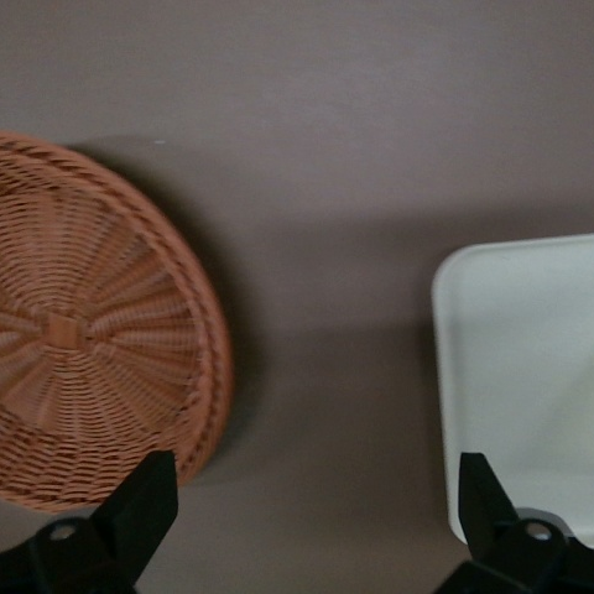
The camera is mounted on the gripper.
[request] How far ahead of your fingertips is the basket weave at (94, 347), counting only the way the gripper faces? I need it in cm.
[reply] Roughly 21.9 cm ahead of the tips.
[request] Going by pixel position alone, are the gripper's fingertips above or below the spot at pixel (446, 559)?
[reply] In the picture, the gripper's fingertips are above the spot at pixel (446, 559).
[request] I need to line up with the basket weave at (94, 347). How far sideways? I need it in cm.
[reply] Best guess: 19.6 cm to the left.
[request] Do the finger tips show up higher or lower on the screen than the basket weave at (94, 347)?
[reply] In the picture, the finger tips appear lower than the basket weave at (94, 347).
